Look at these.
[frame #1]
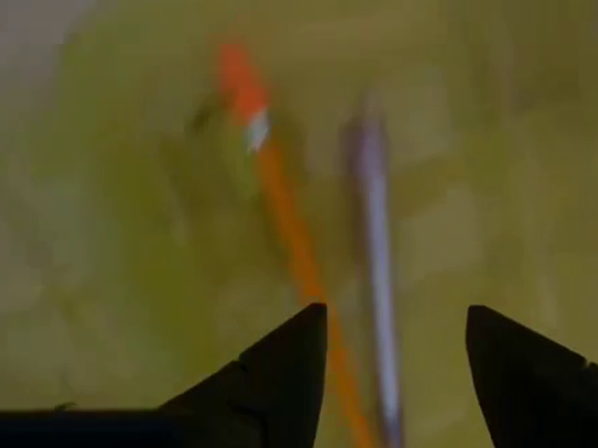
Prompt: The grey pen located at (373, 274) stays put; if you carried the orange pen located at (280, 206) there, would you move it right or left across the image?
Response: right

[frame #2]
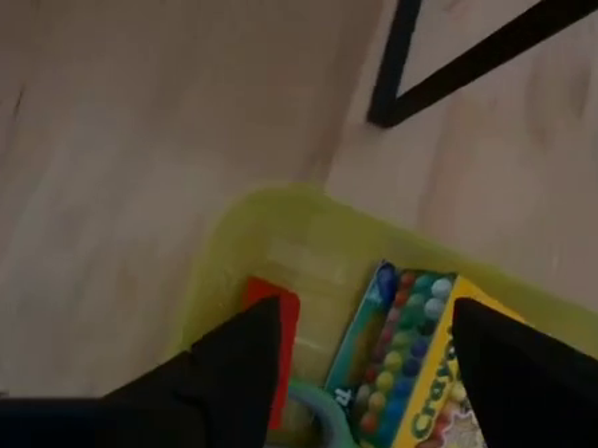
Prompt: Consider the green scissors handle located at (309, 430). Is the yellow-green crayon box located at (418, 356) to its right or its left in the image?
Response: right

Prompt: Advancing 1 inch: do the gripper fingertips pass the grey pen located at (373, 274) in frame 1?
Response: no

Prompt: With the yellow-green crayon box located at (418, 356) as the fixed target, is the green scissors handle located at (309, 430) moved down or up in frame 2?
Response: up

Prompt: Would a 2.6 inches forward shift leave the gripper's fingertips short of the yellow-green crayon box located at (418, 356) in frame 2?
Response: no

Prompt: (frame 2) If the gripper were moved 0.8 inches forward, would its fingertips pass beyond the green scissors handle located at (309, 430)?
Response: no

